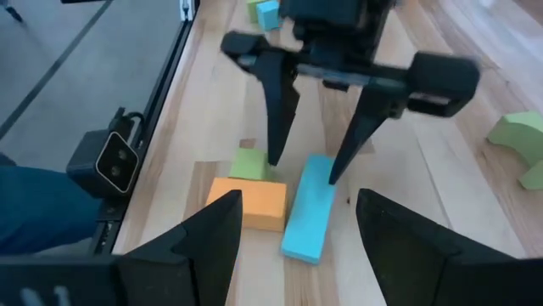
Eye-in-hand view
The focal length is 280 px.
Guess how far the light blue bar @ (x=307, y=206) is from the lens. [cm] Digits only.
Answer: 22.2
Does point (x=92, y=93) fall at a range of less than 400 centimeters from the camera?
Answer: Yes.
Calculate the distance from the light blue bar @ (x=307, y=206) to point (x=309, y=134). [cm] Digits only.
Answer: 9.1
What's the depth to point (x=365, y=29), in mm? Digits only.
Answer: 180
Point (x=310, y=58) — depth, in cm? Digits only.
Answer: 21.0
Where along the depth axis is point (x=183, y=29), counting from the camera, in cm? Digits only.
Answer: 44.0
